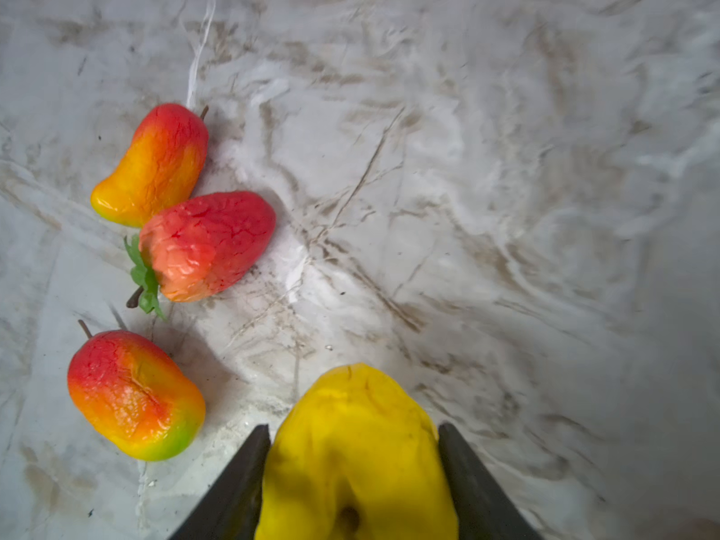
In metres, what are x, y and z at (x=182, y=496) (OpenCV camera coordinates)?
(-0.102, 0.121, 0.173)

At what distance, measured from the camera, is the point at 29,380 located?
0.193m

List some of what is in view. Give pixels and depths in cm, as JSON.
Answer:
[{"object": "red-orange-yellow mango-like toy fruit", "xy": [137, 397], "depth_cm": 14.9}, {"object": "grey marbled tabletop", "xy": [536, 234], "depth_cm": 18.4}, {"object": "yellow toy apple", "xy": [357, 467], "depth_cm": 7.6}]

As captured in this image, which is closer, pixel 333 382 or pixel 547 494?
pixel 333 382

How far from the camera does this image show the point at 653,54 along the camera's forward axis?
0.197 m

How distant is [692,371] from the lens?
165 millimetres

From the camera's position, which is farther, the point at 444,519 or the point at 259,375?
the point at 259,375

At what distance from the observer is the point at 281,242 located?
0.195 meters

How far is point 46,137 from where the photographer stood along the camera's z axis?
0.225 metres

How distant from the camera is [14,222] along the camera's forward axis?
0.703 ft

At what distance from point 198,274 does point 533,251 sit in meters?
0.187

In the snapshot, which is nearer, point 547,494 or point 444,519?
point 444,519

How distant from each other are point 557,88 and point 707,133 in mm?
89

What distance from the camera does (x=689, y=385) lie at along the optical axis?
0.164 m

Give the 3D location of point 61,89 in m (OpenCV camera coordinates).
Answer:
(-0.235, -0.134, 0.232)

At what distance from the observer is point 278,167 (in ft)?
0.673

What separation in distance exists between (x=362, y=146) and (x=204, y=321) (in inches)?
5.81

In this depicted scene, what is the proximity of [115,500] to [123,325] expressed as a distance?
0.095m
